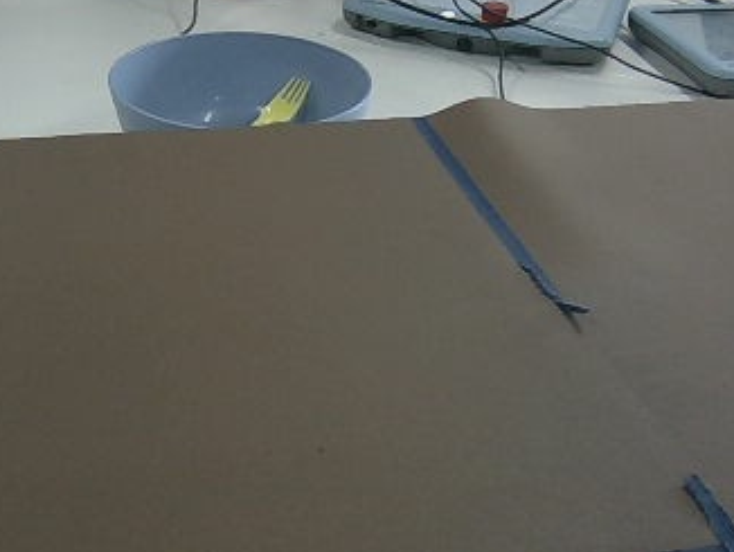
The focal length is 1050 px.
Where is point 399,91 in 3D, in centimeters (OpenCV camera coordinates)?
(3.1, -17.9, 101.8)

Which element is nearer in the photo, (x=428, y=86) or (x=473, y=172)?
(x=473, y=172)

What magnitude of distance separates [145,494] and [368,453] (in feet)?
0.30

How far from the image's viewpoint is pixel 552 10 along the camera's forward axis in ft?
3.83

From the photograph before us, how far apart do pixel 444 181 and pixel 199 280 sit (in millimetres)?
183

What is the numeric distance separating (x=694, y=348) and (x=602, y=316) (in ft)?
0.15

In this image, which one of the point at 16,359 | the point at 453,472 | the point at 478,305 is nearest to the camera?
the point at 453,472

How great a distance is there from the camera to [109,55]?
105.5 centimetres

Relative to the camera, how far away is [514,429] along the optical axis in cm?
45.0

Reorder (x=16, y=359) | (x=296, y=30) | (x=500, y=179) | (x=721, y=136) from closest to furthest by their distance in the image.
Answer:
(x=16, y=359), (x=500, y=179), (x=721, y=136), (x=296, y=30)

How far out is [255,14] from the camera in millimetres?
1179

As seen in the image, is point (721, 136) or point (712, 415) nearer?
point (712, 415)

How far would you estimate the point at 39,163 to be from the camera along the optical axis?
2.049ft

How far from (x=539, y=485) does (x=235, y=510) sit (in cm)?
12.1

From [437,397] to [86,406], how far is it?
0.499 ft

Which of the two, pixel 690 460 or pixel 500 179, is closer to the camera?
pixel 690 460

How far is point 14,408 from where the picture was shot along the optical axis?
0.44 meters

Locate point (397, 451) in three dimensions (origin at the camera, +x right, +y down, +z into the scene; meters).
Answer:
(0.012, 0.072, 0.432)

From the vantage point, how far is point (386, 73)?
105.6 centimetres

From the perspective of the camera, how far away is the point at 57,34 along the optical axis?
1095 mm

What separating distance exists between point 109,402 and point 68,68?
65.2 cm

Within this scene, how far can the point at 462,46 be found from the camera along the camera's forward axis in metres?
1.11

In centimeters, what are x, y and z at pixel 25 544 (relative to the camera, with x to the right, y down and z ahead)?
(-12.3, 9.7, 37.4)
